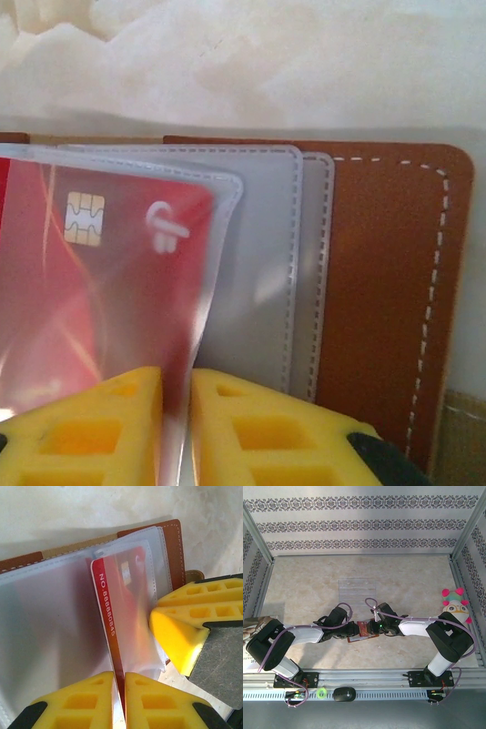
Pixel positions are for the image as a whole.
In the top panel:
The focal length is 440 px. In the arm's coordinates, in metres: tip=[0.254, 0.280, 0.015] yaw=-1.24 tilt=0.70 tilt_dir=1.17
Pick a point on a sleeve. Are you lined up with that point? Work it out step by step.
Sleeve: at (258, 275)
Where the gripper would land if it went straight down: (181, 389)
Gap right in the image ≈ 0.016 m
Gap up in the image ≈ 0.024 m
Image right, in the arm's axes = (cos(yaw), sin(yaw)) = (cos(-1.24), sin(-1.24)) = (0.325, -0.946)
Image up, in the arm's axes = (-sin(yaw), cos(yaw)) = (0.946, 0.325)
Move = gap right × image right + gap up × image up = 0.016 × (0.325, -0.946) + 0.024 × (0.946, 0.325) = (0.028, -0.007) m
Target = tip + move = (0.254, 0.280) + (0.028, -0.007) = (0.282, 0.273) m
Distance to move = √(0.028² + (-0.007)²) = 0.029 m
Lined up (within 0.02 m)? 0.029 ≥ 0.02, so no
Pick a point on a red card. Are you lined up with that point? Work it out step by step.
Red card: at (68, 275)
Where the gripper would land if it went straight down: (181, 389)
Gap right in the image ≈ -0.021 m
Gap up in the image ≈ 0.024 m
Image right, in the arm's axes = (cos(yaw), sin(yaw)) = (cos(-1.24), sin(-1.24)) = (0.325, -0.946)
Image up, in the arm's axes = (-sin(yaw), cos(yaw)) = (0.946, 0.325)
Move = gap right × image right + gap up × image up = -0.021 × (0.325, -0.946) + 0.024 × (0.946, 0.325) = (0.016, 0.028) m
Target = tip + move = (0.254, 0.280) + (0.016, 0.028) = (0.270, 0.308) m
Distance to move = √(0.016² + 0.028²) = 0.032 m
Lined up (within 0.02 m)? 0.032 ≥ 0.02, so no
